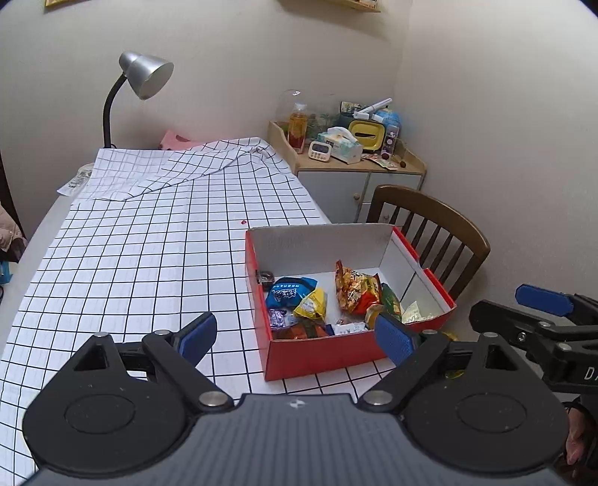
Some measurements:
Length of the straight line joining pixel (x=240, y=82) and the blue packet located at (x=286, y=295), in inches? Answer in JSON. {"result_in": 35.1}
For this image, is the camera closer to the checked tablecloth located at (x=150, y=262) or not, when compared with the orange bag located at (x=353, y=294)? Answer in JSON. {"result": false}
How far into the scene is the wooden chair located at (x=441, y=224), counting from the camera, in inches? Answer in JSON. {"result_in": 33.4}
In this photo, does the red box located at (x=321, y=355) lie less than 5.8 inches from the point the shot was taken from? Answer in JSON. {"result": false}
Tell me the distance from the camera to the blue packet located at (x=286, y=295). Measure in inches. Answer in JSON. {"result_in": 16.8}
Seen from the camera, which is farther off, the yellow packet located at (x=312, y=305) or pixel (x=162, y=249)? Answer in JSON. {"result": "pixel (x=162, y=249)"}
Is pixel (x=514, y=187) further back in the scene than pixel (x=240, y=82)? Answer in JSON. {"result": false}
